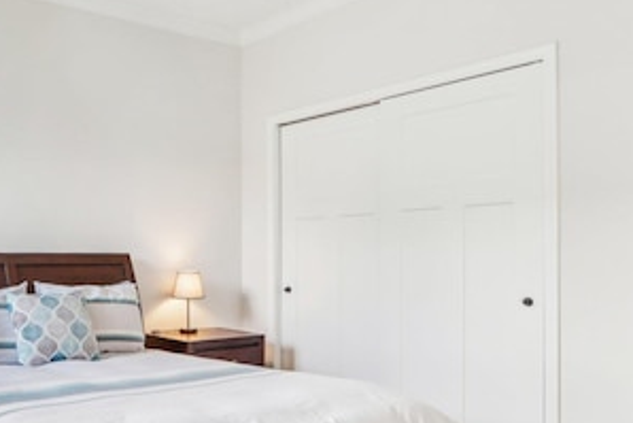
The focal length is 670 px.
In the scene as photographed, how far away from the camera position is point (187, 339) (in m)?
4.10

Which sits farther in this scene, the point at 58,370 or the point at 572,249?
the point at 572,249

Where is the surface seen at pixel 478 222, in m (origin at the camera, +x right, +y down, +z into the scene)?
(0.81, 0.06, 3.75)

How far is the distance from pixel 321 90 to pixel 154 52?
45.6 inches

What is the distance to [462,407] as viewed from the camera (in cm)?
378

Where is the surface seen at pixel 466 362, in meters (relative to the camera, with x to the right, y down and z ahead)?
(0.76, 0.81, 3.77)

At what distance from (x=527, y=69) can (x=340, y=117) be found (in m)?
1.20

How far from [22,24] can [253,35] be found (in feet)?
5.61

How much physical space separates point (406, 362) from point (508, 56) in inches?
67.9

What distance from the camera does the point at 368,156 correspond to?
4286mm

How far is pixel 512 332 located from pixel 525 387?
27 cm

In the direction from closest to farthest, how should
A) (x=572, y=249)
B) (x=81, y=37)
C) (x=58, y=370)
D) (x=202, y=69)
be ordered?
1. (x=58, y=370)
2. (x=572, y=249)
3. (x=81, y=37)
4. (x=202, y=69)

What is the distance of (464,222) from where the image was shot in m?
3.81

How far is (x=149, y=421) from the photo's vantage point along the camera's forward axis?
6.29 ft

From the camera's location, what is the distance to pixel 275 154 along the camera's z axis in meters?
4.80

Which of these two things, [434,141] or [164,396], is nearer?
[164,396]

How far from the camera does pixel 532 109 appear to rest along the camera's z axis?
3.59 m

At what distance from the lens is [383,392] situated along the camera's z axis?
246 centimetres

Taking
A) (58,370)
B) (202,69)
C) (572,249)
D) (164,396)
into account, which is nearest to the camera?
(164,396)

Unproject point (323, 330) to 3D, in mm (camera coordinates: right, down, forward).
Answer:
(29, 783, 4459)

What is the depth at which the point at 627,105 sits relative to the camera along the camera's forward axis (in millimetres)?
3284

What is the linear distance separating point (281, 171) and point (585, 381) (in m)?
2.33
